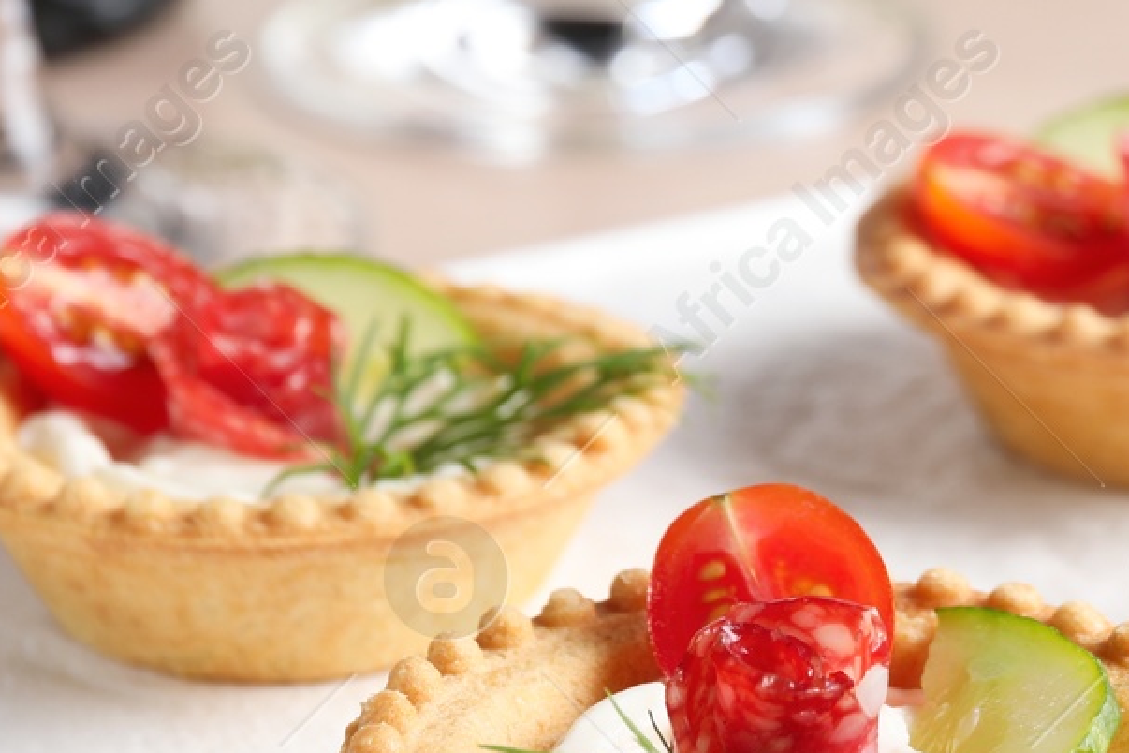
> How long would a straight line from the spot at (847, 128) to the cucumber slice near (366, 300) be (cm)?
13.7
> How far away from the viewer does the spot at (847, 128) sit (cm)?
55.2
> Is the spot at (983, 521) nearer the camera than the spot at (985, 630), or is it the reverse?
spot at (985, 630)
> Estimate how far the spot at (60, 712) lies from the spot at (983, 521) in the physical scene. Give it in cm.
9.1
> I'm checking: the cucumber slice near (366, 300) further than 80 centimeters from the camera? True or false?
False
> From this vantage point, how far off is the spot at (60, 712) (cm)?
39.2
